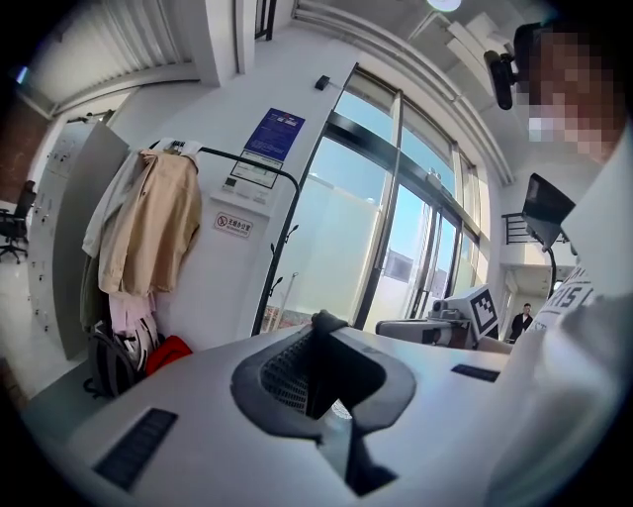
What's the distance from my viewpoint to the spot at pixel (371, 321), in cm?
around 149.3 cm
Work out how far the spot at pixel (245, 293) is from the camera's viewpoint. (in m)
around 0.911 m
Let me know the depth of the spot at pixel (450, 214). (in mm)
around 1816 mm
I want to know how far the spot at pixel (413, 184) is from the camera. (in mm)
around 1637 mm
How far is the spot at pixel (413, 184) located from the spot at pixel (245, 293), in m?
around 2.191 m
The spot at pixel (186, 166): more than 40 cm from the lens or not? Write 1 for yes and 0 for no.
1
